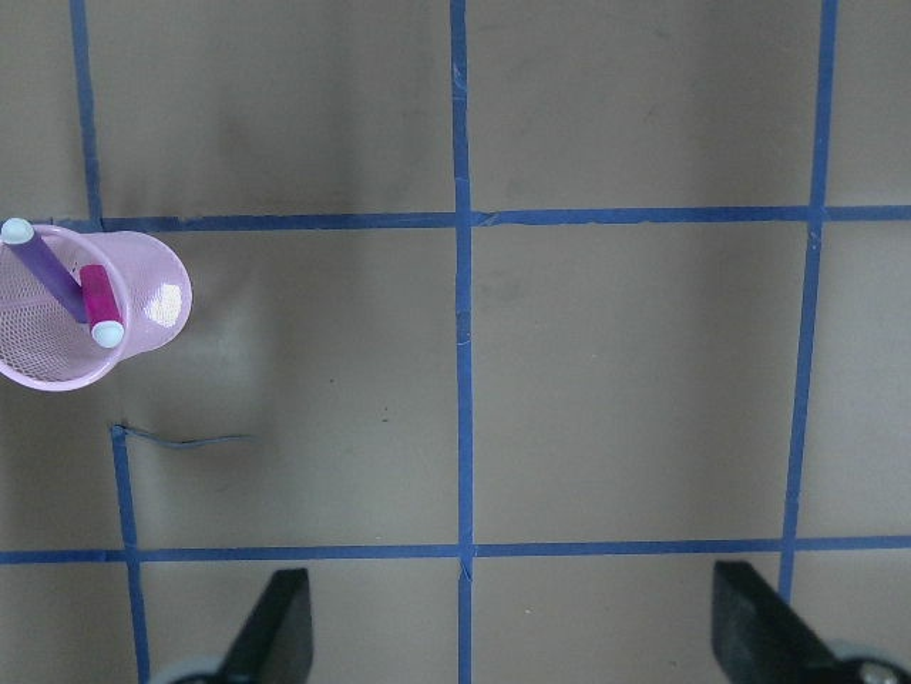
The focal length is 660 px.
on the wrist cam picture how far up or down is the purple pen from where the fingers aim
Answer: 9 cm up
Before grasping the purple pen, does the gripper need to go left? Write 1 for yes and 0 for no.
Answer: 1
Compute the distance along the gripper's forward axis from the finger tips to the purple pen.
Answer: roughly 18 cm
